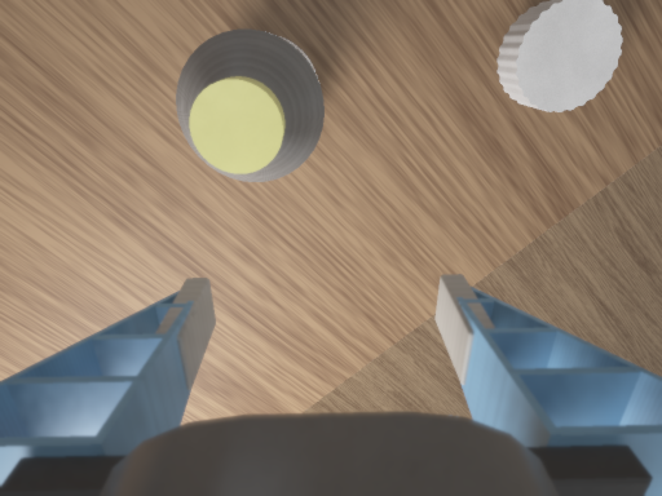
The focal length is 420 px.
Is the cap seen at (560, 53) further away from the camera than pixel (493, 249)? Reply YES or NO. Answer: NO
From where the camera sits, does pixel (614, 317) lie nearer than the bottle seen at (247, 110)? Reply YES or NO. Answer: NO
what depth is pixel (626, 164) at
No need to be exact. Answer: 0.29 metres
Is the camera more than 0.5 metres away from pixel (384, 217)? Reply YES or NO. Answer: NO
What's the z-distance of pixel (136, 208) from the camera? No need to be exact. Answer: 0.28 metres
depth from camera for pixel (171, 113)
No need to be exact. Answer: 0.26 metres
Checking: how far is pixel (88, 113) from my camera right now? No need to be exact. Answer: 0.25 metres
